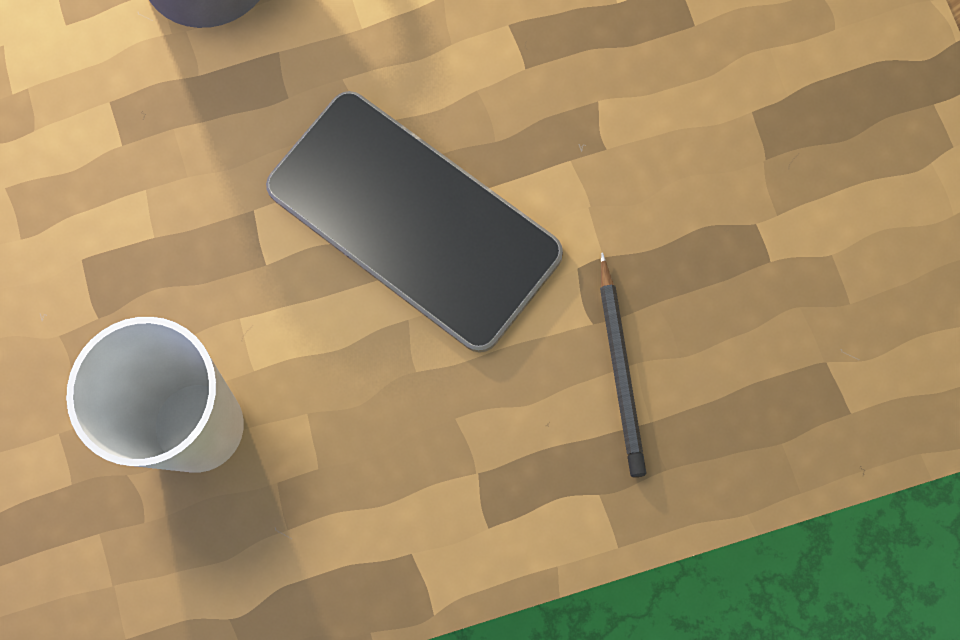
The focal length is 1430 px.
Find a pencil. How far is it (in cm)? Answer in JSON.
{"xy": [621, 373], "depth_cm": 72.0}
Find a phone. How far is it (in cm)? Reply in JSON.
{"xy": [415, 221], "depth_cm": 74.7}
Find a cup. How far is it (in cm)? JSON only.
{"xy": [153, 398], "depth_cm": 72.5}
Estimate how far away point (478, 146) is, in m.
0.76
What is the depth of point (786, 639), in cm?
135.5
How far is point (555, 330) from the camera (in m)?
0.74
